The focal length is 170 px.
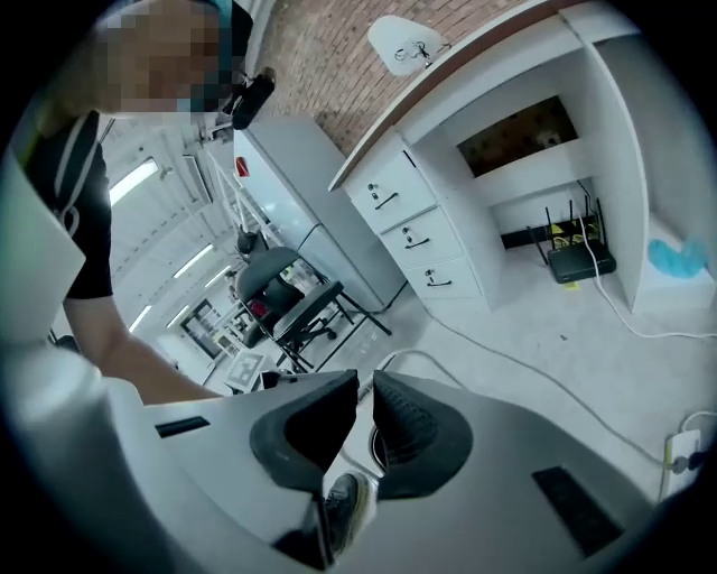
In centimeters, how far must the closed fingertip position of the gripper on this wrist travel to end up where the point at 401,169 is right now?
53.1

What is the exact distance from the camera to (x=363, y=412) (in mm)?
595

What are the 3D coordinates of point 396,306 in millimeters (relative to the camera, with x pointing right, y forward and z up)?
(227, 1081, -120)

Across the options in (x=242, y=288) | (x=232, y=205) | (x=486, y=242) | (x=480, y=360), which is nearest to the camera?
(x=480, y=360)

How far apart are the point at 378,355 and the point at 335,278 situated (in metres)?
0.60

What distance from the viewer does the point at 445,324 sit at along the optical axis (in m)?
0.69

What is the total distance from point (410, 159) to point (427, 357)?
0.68 m

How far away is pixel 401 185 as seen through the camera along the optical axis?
467 mm

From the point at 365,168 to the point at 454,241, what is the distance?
1.261 ft

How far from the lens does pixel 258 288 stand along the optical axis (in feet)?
3.00

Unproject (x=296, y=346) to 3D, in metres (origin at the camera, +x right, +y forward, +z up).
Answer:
(-0.493, 1.201, -0.447)

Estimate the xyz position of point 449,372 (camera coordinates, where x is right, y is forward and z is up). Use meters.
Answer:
(0.300, 0.500, -0.287)

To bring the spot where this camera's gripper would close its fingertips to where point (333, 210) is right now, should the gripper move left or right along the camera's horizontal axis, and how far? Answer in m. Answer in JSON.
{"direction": "left", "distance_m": 0.159}

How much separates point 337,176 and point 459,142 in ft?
1.92

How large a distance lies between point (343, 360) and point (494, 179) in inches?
47.45

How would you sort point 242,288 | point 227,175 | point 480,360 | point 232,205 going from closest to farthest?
point 480,360, point 242,288, point 227,175, point 232,205

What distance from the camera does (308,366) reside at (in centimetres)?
109.3

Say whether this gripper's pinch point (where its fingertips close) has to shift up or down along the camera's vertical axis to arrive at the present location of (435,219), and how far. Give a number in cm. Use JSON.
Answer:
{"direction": "up", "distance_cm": 27.1}

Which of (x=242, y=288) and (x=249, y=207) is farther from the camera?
(x=249, y=207)

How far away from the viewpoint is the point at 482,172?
0.65 meters

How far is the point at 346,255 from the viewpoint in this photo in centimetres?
96.9

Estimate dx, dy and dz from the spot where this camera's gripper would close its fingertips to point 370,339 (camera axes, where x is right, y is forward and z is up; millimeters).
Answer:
(61, 862, -246)

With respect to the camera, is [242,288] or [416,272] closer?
[416,272]

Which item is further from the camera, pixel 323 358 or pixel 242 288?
pixel 323 358

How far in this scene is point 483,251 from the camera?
0.56m

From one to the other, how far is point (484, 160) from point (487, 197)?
21.3 centimetres

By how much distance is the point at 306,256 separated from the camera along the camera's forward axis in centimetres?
120.1
